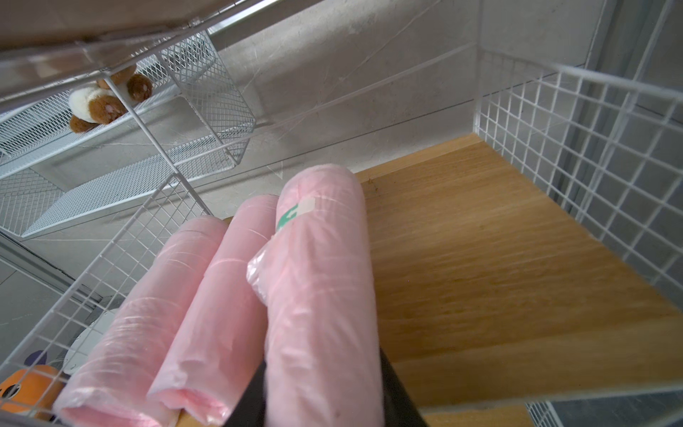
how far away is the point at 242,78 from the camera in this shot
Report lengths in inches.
about 12.9 inches
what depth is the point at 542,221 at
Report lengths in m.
about 0.141 metres
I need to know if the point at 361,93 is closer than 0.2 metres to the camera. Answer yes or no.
no
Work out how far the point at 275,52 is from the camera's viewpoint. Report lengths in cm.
about 30.6 centimetres
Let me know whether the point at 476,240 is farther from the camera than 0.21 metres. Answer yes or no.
no
